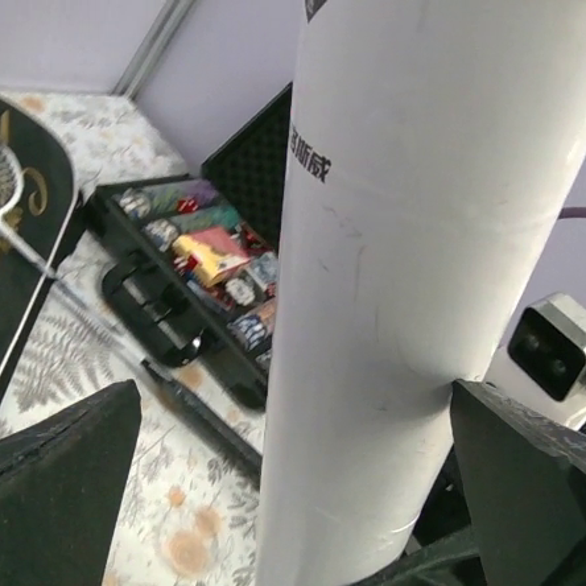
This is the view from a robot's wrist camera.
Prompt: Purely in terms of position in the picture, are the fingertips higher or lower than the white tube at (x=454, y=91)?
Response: The fingertips are lower in the picture.

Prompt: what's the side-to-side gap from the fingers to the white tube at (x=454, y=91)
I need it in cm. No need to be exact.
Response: Probably 3 cm to the right.

